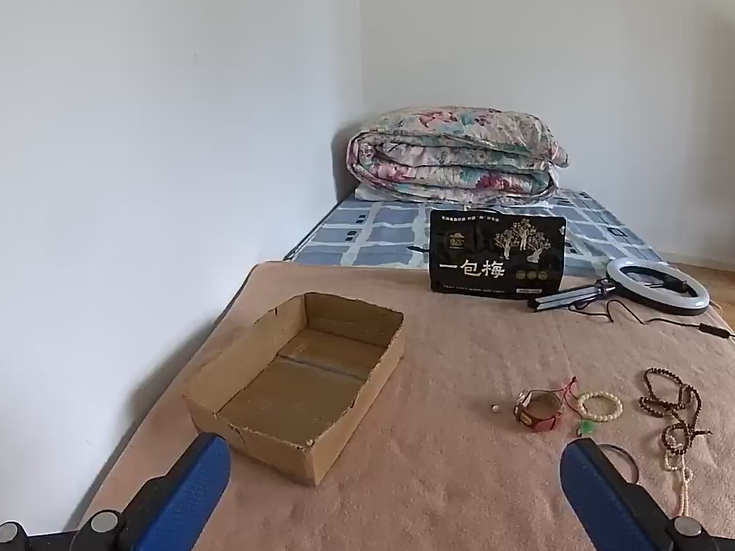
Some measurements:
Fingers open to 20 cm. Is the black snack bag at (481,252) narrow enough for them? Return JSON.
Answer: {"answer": true}
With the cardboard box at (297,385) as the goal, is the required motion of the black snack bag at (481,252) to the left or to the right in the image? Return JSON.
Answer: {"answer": "left"}
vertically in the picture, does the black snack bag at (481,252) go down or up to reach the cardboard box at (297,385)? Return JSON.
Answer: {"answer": "down"}
